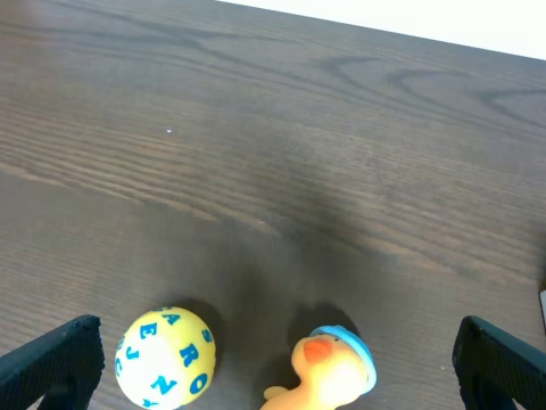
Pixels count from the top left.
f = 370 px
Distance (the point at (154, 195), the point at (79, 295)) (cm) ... 11.1
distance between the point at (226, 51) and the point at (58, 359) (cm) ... 46.3
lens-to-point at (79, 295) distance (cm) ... 30.6
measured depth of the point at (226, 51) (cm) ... 48.0
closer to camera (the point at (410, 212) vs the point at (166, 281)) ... point at (166, 281)
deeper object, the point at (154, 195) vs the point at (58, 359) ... point at (154, 195)
